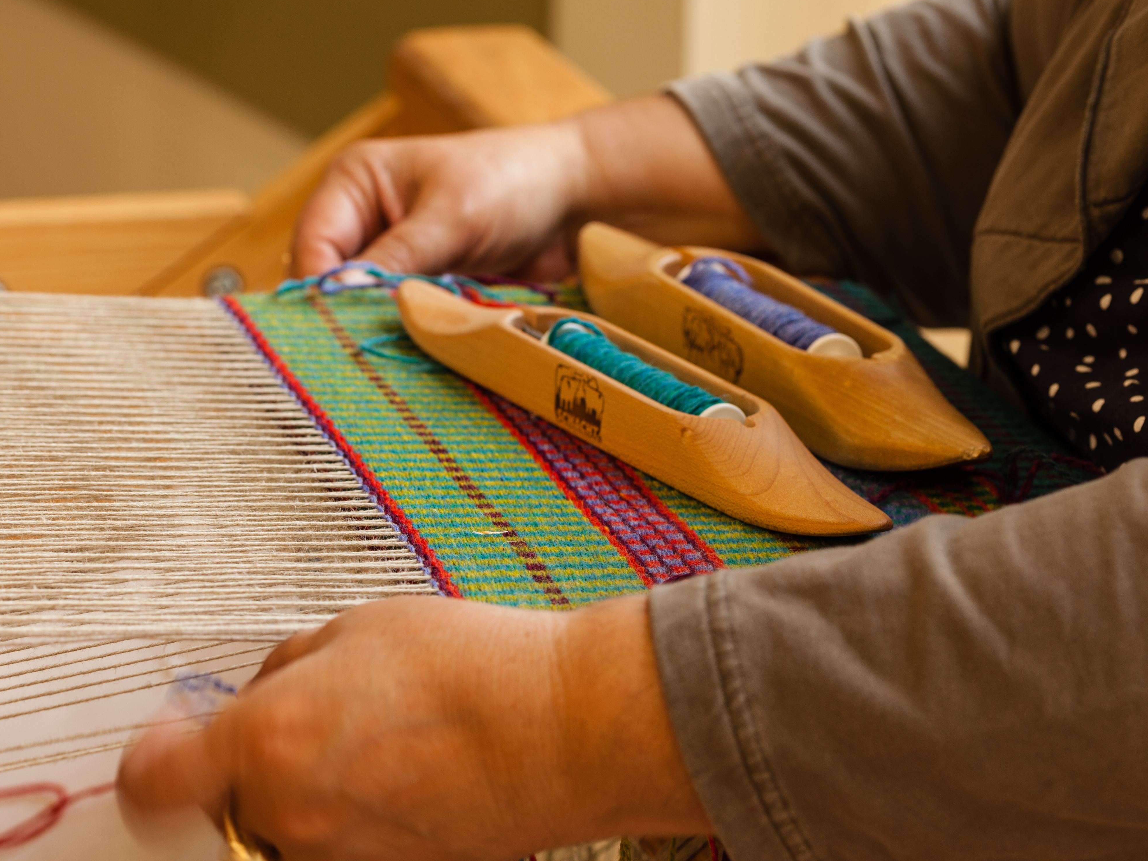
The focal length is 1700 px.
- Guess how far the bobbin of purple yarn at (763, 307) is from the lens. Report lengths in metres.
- 0.682 meters
